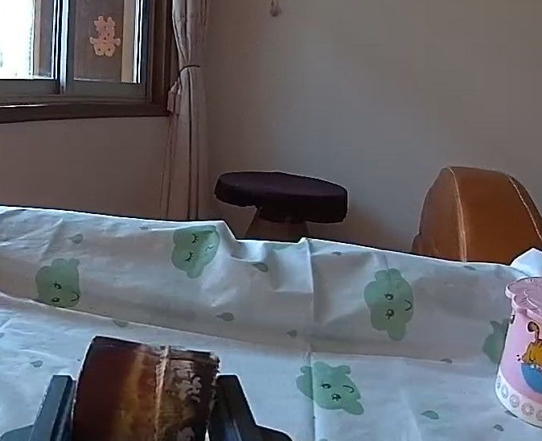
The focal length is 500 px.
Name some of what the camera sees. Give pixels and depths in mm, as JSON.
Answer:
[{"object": "dark chunk", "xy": [146, 412], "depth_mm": 94}]

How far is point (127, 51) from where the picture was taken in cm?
223.5

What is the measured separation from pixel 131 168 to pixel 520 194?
163.2 centimetres

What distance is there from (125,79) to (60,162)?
2.253 feet

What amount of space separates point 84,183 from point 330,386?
69.69 inches

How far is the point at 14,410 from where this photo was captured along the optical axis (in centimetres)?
24.4

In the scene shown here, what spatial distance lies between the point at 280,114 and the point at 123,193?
3.030ft

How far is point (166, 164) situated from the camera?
96.33 inches

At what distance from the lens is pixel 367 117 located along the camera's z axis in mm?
2419

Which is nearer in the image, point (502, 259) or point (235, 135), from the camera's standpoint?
point (502, 259)

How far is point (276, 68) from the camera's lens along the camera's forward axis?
99.03 inches

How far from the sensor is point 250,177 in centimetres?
226.2

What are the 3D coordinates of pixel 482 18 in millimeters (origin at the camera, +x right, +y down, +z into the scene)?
(1095, -982, 2145)

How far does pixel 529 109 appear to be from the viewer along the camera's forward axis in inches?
84.73

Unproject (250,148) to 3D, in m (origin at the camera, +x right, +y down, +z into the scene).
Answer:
(-0.102, -0.381, 2.619)

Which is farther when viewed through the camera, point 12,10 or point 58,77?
point 58,77

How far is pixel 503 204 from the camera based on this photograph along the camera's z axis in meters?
1.280

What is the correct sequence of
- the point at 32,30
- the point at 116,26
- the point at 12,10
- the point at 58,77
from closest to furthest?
the point at 12,10
the point at 32,30
the point at 58,77
the point at 116,26
